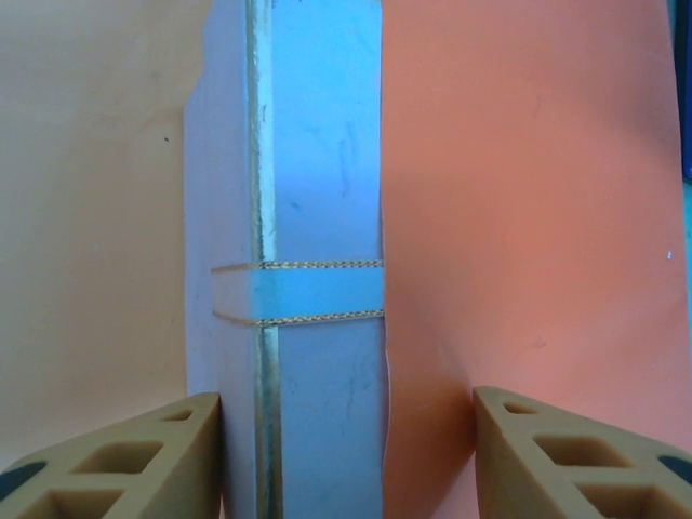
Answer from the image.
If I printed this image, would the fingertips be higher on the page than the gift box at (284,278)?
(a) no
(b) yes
(a) no
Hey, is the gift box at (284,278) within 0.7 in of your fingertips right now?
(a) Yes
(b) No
(b) No
